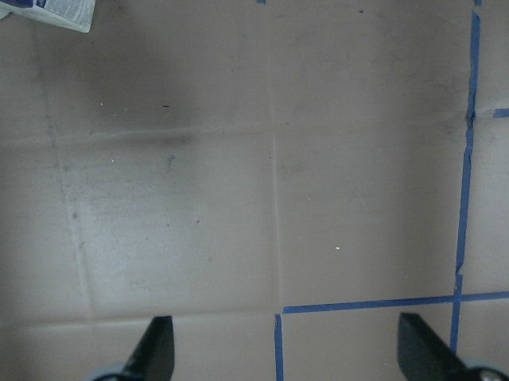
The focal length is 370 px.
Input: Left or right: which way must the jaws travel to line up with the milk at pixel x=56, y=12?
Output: left
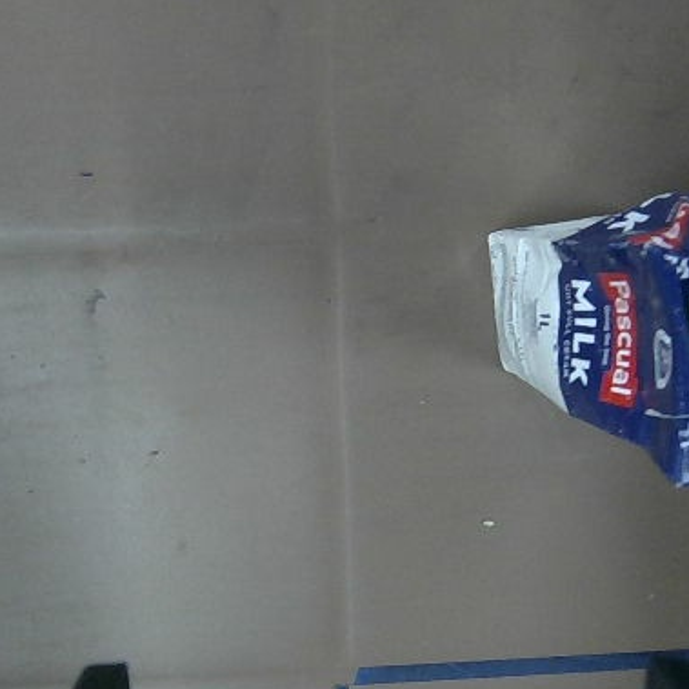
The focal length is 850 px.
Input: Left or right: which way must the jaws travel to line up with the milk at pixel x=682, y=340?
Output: right
